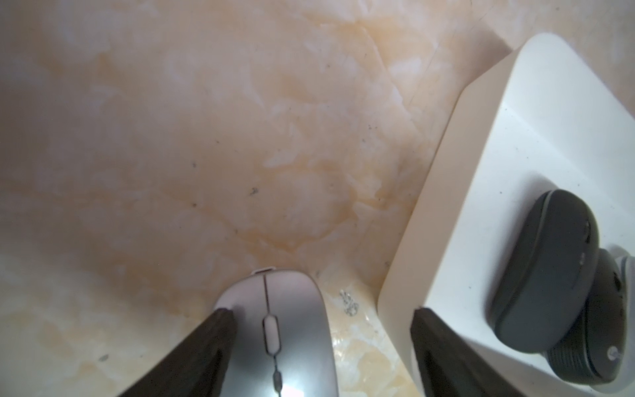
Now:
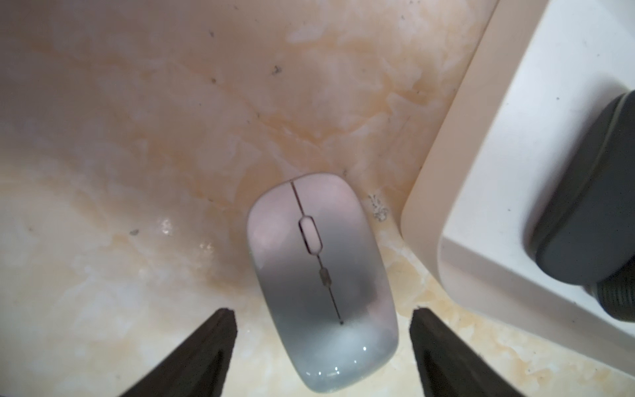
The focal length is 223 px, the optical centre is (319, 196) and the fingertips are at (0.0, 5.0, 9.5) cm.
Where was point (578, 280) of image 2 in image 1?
[533, 348]
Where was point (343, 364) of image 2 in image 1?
out of view
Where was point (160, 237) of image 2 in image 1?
[131, 359]
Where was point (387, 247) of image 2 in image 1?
[358, 339]
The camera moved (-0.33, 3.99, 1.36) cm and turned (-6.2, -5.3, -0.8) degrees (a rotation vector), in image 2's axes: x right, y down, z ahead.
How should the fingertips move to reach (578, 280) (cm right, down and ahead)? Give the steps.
Same point in image 1: (533, 348)
Lens distortion: small, but non-square pixels can throw off triangulation
Depth by eye ≈ 13.7 cm
Right of the camera ≈ 16.0 cm
Down from the camera ≈ 4.9 cm
Offset = (right, down, depth) − fingertips = (16.0, 4.9, 13.7) − (0.0, 5.0, 9.5) = (16.0, -0.1, 4.2) cm
Is that point where the fingertips would close? no
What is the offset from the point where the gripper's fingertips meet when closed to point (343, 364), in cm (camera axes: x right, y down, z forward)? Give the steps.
Same point in image 1: out of view, so can't triangulate
Depth by eye ≈ 8.9 cm
Right of the camera ≈ 1.0 cm
Down from the camera ≈ 6.3 cm
Offset = (right, down, depth) − fingertips = (1.0, 6.3, 8.9) − (0.0, 5.0, 9.5) = (1.0, 1.3, -0.6) cm
Is that point where the fingertips would close? yes
